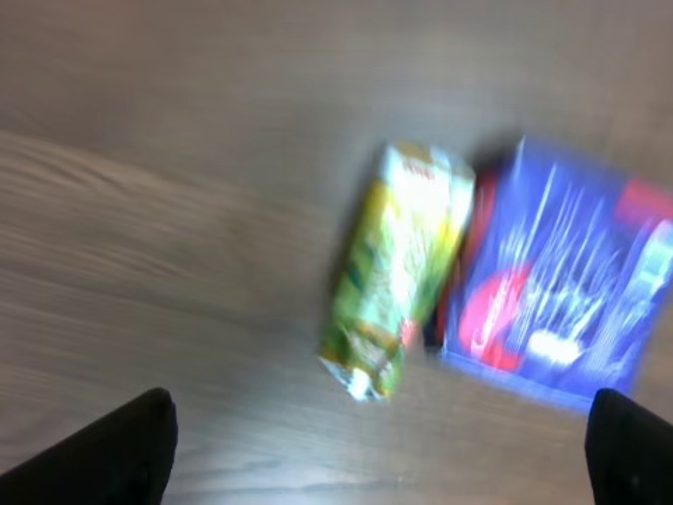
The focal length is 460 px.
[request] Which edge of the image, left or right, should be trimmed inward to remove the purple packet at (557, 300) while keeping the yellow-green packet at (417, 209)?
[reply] right
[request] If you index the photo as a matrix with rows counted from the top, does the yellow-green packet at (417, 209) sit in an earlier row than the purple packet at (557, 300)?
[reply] yes
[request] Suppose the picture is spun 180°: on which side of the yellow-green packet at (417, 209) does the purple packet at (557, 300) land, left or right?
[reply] left
